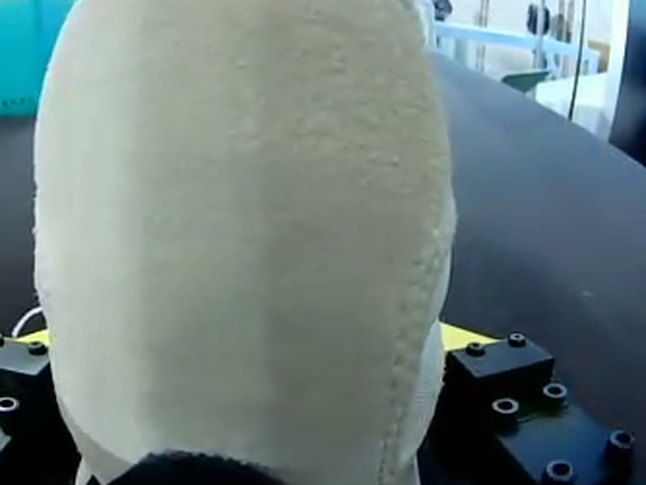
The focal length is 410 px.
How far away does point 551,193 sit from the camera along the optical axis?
0.28 meters

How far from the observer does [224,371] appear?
0.05 meters

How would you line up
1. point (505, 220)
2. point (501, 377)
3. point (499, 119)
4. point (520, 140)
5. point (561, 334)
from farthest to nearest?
1. point (499, 119)
2. point (520, 140)
3. point (505, 220)
4. point (561, 334)
5. point (501, 377)

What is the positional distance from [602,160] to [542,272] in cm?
25.7

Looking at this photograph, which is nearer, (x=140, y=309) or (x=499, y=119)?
(x=140, y=309)

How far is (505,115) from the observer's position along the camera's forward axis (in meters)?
0.46

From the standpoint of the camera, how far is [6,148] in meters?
0.28

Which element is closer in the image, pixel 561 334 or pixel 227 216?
pixel 227 216

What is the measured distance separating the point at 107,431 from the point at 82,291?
23 millimetres

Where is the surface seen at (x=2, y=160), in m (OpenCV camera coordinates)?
(-0.258, -0.056, 0.254)

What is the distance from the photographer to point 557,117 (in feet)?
1.57

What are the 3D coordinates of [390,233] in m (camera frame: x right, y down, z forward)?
(0.009, -0.001, 0.052)

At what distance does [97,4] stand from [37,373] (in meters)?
0.06

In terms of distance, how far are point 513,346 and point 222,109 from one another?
0.247 feet

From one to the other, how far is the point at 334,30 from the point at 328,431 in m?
0.05

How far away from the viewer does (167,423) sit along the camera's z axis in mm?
50

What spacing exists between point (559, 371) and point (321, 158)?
14.7cm

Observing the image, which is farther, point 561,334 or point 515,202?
point 515,202

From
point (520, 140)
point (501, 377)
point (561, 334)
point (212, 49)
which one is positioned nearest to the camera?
point (212, 49)

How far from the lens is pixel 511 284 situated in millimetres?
187

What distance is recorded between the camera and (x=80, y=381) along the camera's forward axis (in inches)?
2.01

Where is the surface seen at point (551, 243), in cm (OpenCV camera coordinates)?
(13.7, 0.7, 21.9)

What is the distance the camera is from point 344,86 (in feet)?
0.16
